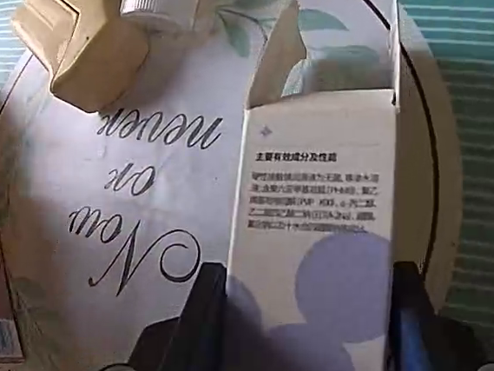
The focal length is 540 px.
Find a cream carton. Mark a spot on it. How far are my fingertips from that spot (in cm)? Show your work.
Where the fingertips would meet: at (313, 277), depth ≈ 12.9 cm
Cream carton: at (306, 317), depth ≈ 10.1 cm
Forward = object depth - fingertip depth = 10.1 - 12.9 = -2.8 cm
Right of the fingertips ≈ -0.1 cm
Down from the fingertips ≈ 0.0 cm
Distance = √(forward² + right² + down²) = √((-2.8)² + (-0.1)² + 0.0²) = 2.8 cm
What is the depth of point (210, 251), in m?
0.155
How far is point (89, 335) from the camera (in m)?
0.162
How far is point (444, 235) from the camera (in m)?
0.133
